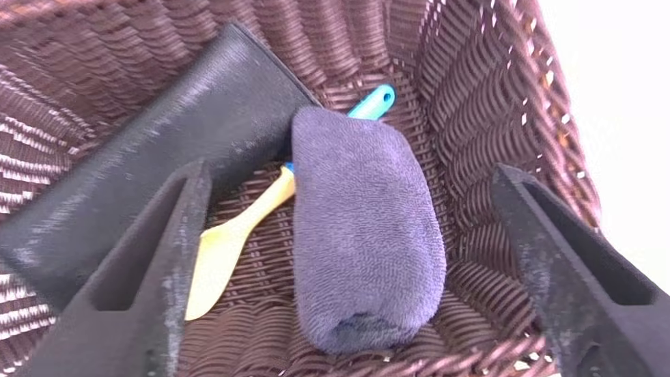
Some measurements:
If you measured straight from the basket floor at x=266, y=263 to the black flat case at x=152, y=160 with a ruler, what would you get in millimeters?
about 90 mm
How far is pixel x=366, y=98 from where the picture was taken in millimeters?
about 267 mm
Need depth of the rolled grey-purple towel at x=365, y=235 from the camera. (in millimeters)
about 182 mm
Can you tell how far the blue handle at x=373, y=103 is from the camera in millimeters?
about 264 mm
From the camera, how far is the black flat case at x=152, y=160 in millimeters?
about 215 mm
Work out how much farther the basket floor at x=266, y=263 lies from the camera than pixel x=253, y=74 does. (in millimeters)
about 39 mm
